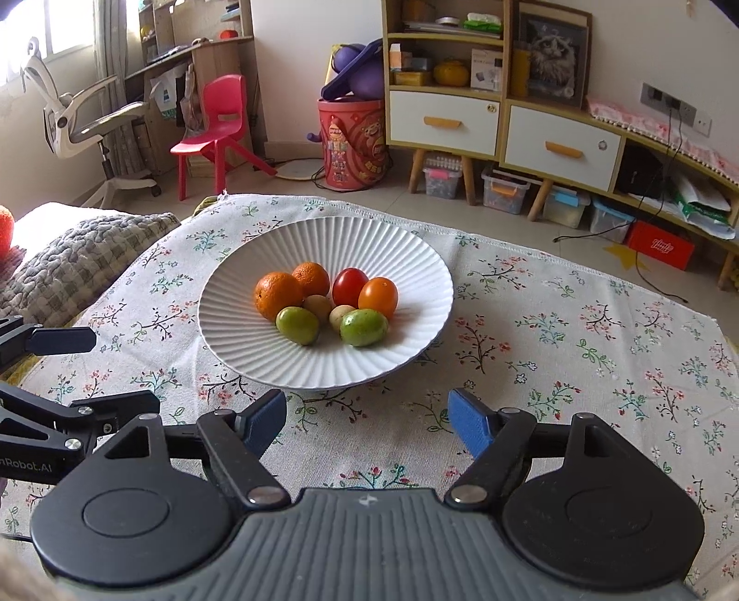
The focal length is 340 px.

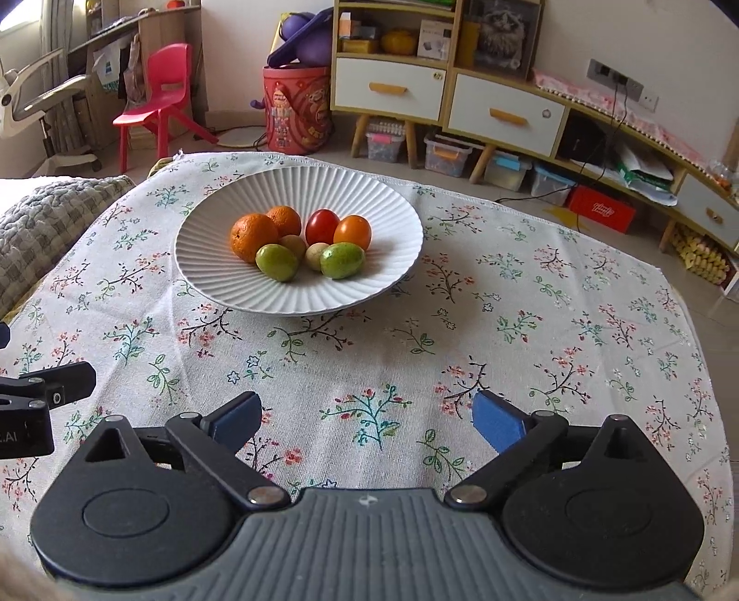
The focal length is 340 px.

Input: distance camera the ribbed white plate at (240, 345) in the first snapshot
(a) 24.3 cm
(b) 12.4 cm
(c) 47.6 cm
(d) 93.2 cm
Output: (a) 24.3 cm
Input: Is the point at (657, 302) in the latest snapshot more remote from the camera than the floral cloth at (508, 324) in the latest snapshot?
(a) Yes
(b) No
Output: (a) Yes
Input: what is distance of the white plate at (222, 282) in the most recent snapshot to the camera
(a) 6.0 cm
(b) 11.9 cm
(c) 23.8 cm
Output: (c) 23.8 cm
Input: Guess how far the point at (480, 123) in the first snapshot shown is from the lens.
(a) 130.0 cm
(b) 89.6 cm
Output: (b) 89.6 cm
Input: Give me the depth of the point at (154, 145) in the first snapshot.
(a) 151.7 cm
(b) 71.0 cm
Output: (a) 151.7 cm
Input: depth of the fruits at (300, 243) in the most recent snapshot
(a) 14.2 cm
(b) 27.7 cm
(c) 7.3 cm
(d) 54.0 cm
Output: (b) 27.7 cm
